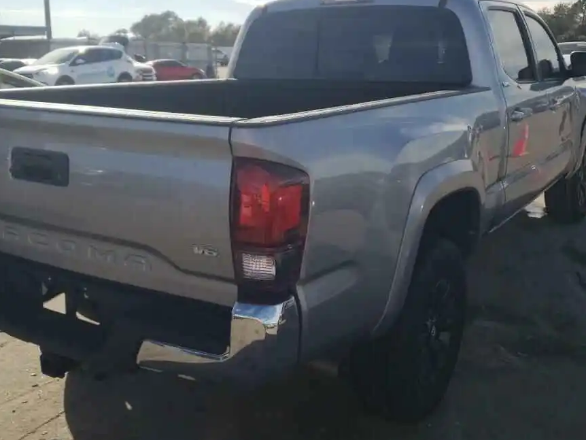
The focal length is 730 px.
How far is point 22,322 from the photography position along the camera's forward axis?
2913 millimetres

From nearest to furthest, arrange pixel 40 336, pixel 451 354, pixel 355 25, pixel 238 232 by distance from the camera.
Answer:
pixel 238 232 < pixel 40 336 < pixel 451 354 < pixel 355 25

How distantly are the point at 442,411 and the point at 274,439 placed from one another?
32.6 inches

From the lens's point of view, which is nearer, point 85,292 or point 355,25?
point 85,292

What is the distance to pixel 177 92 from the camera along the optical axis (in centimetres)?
453

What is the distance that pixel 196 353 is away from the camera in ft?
7.89

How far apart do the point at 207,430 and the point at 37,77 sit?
56.8 ft

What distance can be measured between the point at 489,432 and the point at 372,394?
584mm

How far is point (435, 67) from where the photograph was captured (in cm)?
426

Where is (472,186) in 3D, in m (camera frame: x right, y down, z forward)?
(0.86, -0.16, 3.56)

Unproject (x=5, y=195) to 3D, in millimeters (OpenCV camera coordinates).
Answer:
(-1133, -96, 2836)

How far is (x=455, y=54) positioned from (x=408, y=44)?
310 mm

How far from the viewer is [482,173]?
3.79 m

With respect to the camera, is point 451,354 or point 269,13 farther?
point 269,13

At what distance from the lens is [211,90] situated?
4.74 m

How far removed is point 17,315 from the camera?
295 centimetres

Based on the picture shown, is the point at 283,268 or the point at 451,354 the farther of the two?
the point at 451,354

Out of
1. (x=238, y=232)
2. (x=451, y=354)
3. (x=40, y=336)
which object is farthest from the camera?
(x=451, y=354)

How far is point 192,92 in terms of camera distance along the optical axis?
466cm

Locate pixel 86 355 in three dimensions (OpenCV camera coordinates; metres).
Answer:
(-0.76, 0.50, 2.68)

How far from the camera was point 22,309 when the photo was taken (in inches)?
116

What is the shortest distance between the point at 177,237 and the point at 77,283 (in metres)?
0.56

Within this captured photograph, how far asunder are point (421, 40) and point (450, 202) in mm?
1224
